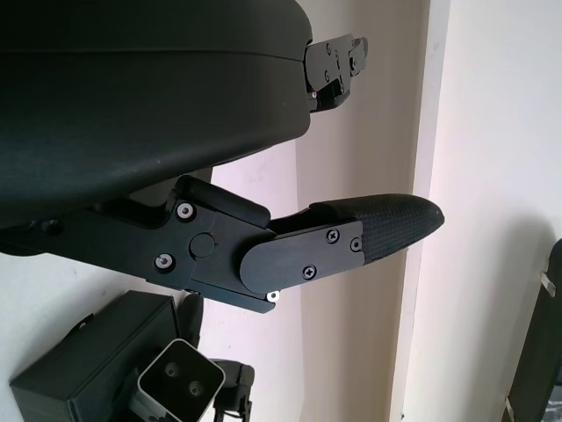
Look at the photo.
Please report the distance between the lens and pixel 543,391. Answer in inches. About 10.9 inches.
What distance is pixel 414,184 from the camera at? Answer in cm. About 24.7 centimetres.
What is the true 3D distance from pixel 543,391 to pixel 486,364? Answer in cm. About 4.2 centimetres.
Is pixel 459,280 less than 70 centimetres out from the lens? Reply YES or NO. YES.
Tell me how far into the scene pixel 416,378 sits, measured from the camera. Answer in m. About 0.330 metres.
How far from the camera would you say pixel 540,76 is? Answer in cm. About 21.5 centimetres.
